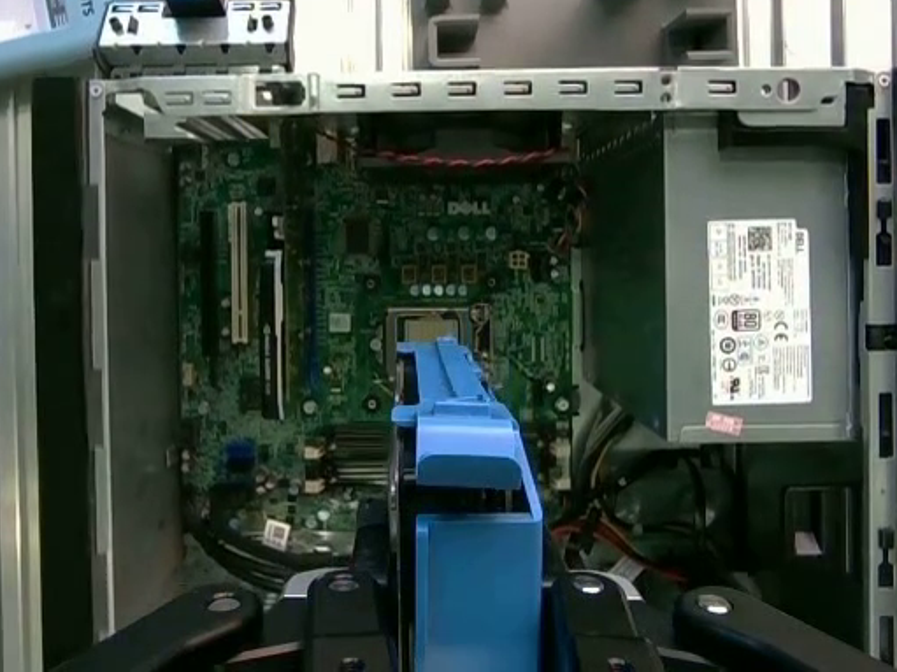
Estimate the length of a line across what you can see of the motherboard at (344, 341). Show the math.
True size ~ 24.2 cm
Edge pixels: (181, 341), (573, 341)
Size in pixels = 573 - 181 = 392 px
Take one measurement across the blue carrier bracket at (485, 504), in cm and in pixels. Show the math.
True size ~ 2.0 cm
Edge pixels: (420, 511), (539, 500)
Size in pixels = sqrt((539 - 420)**2 + (511 - 500)**2) = 120 px
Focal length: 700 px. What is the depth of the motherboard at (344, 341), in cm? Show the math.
Depth = focal length * true size / size in pixels = 700 * 24.2 / 392 = 43.2 cm
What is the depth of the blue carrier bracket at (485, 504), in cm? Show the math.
Depth = focal length * true size / size in pixels = 700 * 2.0 / 120 = 11.7 cm
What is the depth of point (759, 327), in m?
0.29
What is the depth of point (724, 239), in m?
0.29
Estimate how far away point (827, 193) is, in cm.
28.8
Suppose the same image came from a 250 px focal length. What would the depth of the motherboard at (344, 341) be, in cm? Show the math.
Depth = focal length * true size / size in pixels = 250 * 24.2 / 392 = 15.4 cm
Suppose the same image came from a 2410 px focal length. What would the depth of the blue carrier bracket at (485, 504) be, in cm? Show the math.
Depth = focal length * true size / size in pixels = 2410 * 2.0 / 120 = 40.2 cm
